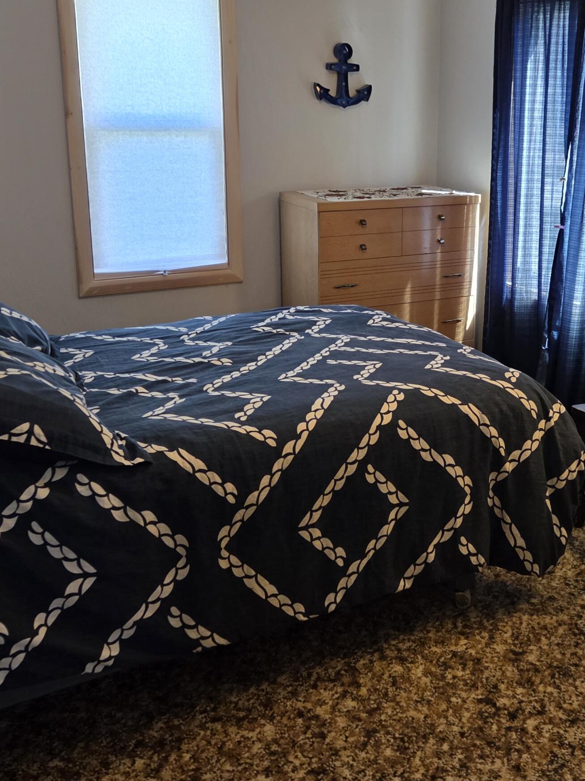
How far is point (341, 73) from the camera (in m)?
4.39
